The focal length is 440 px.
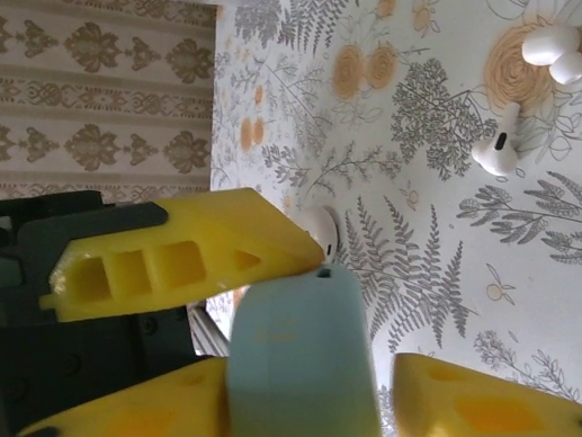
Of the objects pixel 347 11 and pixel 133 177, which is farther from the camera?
pixel 133 177

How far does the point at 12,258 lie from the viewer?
108 mm

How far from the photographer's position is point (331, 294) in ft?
0.283

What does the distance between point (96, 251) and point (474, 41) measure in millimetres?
200

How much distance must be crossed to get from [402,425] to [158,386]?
0.047 meters

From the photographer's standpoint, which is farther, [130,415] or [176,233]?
[176,233]

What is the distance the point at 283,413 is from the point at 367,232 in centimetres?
23.2

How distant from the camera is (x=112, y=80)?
2.134 ft

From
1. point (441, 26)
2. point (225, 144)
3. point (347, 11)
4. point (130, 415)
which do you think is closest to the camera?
point (130, 415)

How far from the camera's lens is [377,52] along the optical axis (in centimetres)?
28.4

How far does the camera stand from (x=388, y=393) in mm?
283

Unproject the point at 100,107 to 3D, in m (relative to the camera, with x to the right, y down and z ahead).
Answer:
(-0.279, -0.163, 0.652)

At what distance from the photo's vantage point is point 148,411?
0.240ft

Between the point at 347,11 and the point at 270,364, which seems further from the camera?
the point at 347,11

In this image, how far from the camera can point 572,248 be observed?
0.564ft

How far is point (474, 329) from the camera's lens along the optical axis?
0.718ft

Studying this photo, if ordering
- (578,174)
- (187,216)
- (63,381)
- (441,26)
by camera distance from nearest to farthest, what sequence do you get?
(187,216), (63,381), (578,174), (441,26)

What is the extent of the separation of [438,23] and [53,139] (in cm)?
57.9

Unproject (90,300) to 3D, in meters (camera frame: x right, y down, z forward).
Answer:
(-0.048, 0.020, 0.108)

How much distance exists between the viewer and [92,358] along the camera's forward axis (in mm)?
136

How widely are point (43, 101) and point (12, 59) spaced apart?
63 mm

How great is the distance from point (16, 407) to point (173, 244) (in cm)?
6.5

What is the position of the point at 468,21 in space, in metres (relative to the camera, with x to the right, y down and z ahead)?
(0.090, -0.100, 0.216)
